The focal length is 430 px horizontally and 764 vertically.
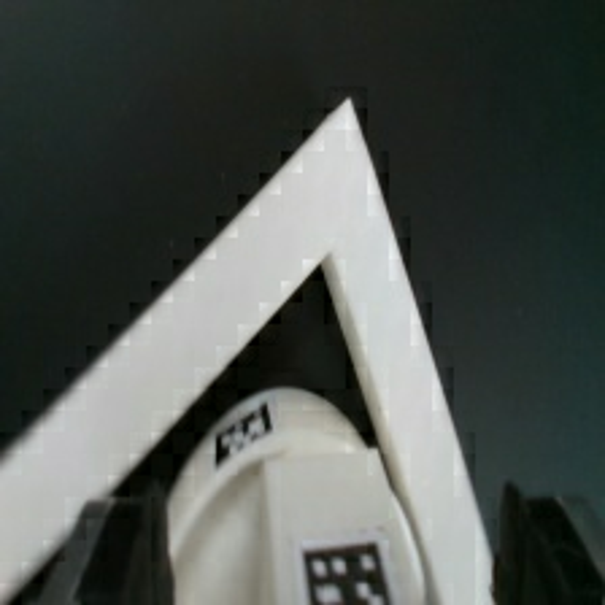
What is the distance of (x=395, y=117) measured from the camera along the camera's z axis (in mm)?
167

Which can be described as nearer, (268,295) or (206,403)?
(268,295)

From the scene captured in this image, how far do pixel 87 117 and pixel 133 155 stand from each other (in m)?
0.016

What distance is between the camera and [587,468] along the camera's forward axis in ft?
0.639

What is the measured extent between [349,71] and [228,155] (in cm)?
4.9

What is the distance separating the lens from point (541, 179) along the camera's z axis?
0.180 meters

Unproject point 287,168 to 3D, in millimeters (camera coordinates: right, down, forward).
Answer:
(-6, -22, 132)

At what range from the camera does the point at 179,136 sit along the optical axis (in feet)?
0.502

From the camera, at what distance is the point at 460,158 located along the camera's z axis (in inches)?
6.81

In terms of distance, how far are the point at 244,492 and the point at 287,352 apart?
37mm

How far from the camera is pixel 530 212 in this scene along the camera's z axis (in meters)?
0.180

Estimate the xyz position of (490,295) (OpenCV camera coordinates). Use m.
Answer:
(0.077, 0.000, 0.180)

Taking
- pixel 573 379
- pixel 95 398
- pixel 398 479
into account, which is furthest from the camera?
pixel 573 379

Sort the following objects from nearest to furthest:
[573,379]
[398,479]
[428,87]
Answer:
[398,479] → [428,87] → [573,379]

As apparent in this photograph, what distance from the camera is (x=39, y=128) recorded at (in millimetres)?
145

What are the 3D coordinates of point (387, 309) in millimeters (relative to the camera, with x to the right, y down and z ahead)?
(27, 2, 140)

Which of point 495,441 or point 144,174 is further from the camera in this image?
point 495,441

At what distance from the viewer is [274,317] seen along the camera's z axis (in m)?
0.163

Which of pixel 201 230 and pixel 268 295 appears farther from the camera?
pixel 201 230

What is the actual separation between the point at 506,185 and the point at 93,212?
0.525 feet

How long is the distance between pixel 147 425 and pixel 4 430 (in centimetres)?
6.1

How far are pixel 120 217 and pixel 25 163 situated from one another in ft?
0.103

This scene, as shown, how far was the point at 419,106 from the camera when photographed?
16.8 centimetres
